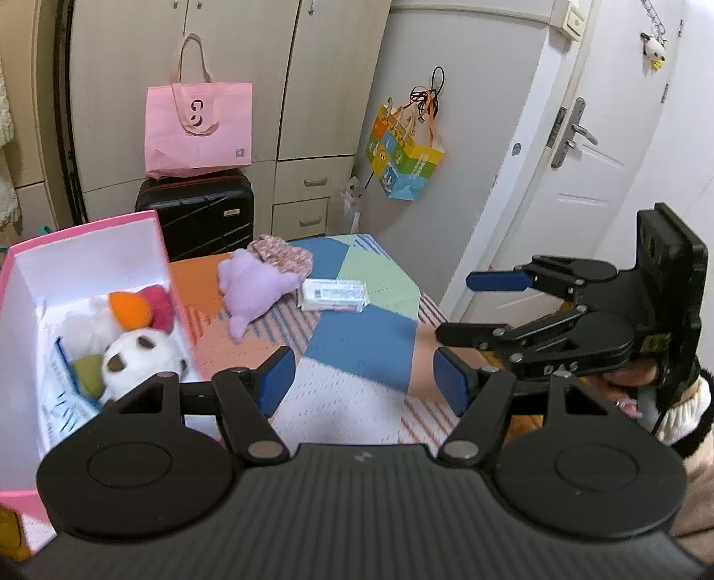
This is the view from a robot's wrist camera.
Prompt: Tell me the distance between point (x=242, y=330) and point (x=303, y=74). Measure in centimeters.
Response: 95 centimeters

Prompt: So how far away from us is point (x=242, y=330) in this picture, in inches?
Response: 14 inches

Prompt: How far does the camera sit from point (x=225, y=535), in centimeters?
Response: 3 centimeters

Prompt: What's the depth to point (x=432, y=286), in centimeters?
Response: 107 centimeters

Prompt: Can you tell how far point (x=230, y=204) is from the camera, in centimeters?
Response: 88 centimeters

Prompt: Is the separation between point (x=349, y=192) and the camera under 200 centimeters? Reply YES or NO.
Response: YES

